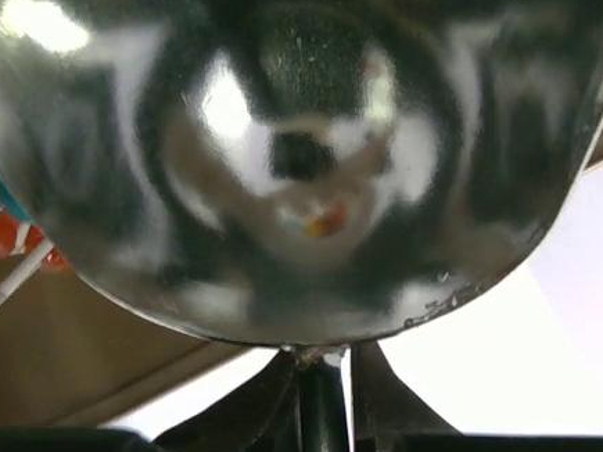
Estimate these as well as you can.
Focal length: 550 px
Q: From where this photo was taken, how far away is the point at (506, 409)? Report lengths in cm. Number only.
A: 57.0
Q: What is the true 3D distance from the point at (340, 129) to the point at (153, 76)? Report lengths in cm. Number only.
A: 2.3
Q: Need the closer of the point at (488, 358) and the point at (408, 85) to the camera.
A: point at (408, 85)
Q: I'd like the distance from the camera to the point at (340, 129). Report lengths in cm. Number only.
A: 7.0
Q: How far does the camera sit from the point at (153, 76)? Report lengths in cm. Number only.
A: 6.7
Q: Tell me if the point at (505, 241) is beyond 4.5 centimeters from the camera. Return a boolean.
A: True
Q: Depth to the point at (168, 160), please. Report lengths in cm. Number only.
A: 7.3
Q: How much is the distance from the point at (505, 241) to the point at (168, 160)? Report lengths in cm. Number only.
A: 5.0
